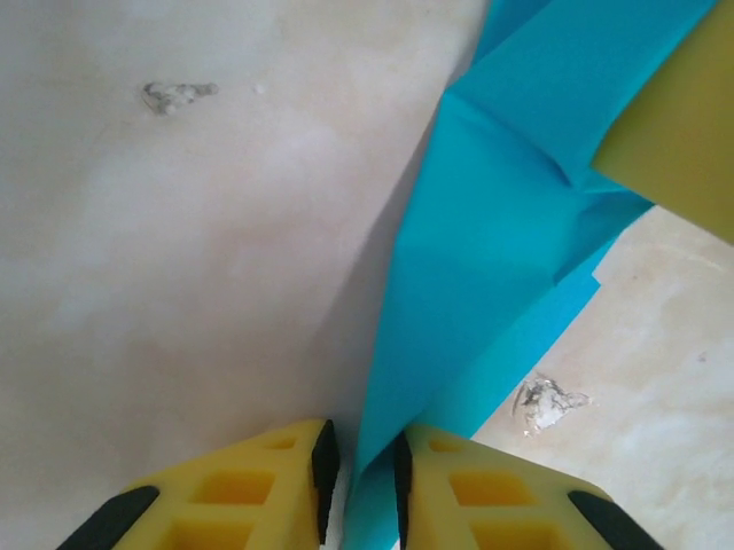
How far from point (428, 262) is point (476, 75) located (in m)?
0.034

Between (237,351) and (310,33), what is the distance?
5.8 cm

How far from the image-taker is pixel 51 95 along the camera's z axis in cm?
7.1

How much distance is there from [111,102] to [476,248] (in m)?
0.067

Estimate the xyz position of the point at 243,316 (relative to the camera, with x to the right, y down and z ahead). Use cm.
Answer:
(-2.2, 0.7, 8.4)

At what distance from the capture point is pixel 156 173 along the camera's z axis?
7.6 centimetres

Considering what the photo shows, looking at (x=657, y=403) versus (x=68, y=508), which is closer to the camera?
(x=68, y=508)

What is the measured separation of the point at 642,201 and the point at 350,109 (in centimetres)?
5.9

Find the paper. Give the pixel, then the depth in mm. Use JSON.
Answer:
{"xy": [505, 229], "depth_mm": 85}

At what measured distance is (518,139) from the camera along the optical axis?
81mm

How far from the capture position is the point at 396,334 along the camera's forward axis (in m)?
0.085

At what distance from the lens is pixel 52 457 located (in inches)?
3.29

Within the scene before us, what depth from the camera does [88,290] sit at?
0.078 m

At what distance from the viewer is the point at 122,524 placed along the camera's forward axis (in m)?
0.055

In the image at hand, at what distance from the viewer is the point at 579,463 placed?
0.106m

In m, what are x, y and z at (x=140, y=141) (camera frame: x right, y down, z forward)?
(-0.037, -0.023, 0.075)

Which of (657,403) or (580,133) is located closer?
(580,133)

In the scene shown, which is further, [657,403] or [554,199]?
[657,403]
